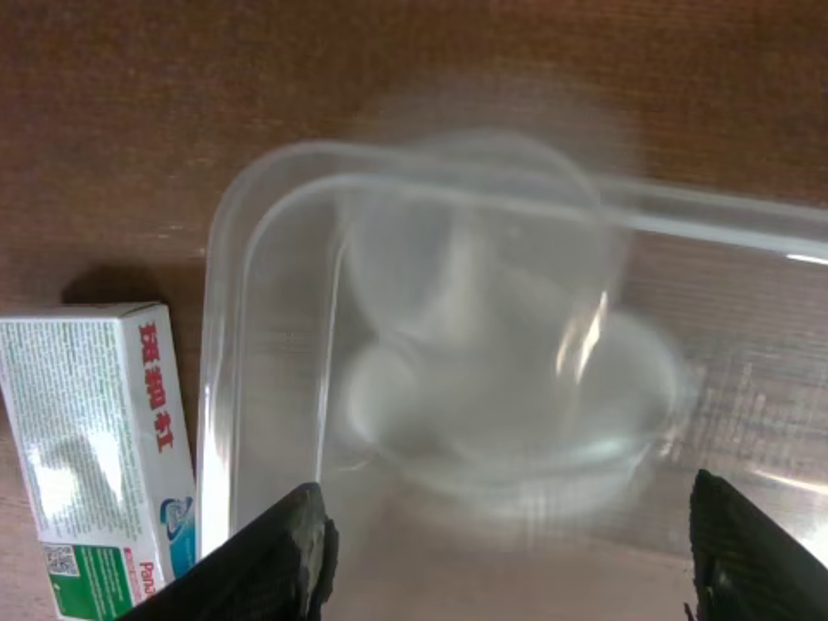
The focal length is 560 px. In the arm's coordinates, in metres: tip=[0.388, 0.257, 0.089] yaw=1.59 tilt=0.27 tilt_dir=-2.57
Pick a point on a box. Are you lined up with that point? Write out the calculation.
Box: pixel (85, 356)
Spot straight below the gripper: (527, 357)
Error right in the picture ~ -0.146 m
Error up in the picture ~ 0.000 m
Picture right, in the arm's axes = (cos(yaw), sin(yaw)) = (cos(1.59), sin(1.59)) = (-0.019, 1.000)
Picture up, in the arm's axes = (-sin(yaw), cos(yaw)) = (-1.000, -0.019)
Move = error right * picture right + error up * picture up = -0.146 * (-0.019, 1.000) + 0.000 * (-1.000, -0.019) = (0.003, -0.146) m
Goal = tip + move = (0.388, 0.257) + (0.003, -0.146) = (0.391, 0.111) m
Length of the move = sqrt(0.003**2 + (-0.146)**2) = 0.146 m
Lined up (within 0.02 m)? 0.146 >= 0.02, so no
